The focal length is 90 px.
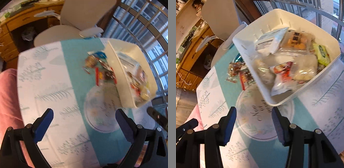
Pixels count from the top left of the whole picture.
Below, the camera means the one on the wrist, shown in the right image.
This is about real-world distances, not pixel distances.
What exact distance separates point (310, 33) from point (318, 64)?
0.126 m

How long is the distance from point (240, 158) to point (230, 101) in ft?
0.774

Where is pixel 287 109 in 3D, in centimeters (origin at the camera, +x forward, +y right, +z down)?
(24.6, 7.9, 7.3)

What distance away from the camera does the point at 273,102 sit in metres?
0.197

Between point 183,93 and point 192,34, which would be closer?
point 192,34

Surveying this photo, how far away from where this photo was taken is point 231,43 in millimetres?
442

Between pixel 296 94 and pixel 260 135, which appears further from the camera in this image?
pixel 260 135

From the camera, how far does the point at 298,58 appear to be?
0.686ft

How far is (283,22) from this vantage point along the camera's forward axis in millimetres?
340

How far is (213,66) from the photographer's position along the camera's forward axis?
479 mm

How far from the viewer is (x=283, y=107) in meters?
0.253

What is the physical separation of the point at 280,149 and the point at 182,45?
5.393 feet

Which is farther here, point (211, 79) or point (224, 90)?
point (211, 79)

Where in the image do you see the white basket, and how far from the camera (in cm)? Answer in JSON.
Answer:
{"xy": [284, 100], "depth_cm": 17.2}

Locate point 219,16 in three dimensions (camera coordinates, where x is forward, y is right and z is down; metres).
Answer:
(0.548, -0.328, -0.573)

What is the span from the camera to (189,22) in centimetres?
82.4

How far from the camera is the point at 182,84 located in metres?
0.973

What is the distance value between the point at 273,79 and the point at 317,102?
0.144m
